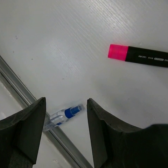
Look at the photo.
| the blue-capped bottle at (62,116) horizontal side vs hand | left |
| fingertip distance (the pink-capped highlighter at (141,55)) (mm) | 165 |
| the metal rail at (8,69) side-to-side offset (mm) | 179 left |
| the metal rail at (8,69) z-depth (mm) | 402 |
